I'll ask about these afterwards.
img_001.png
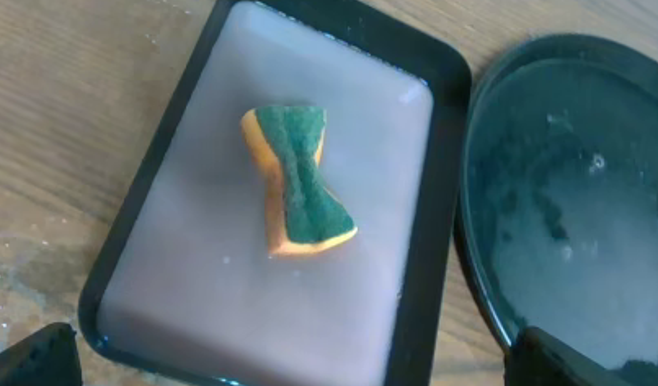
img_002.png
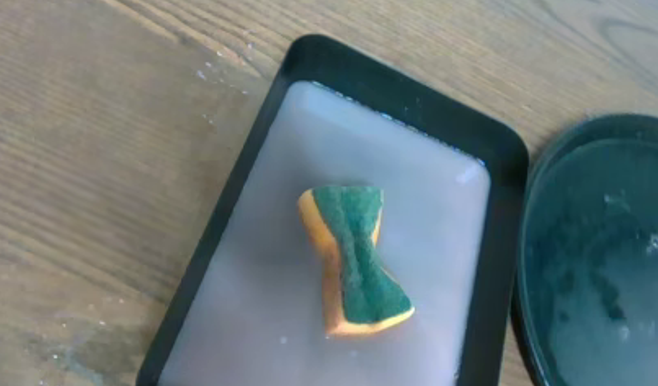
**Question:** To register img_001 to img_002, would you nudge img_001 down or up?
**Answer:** down

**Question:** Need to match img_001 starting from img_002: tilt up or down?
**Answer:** down

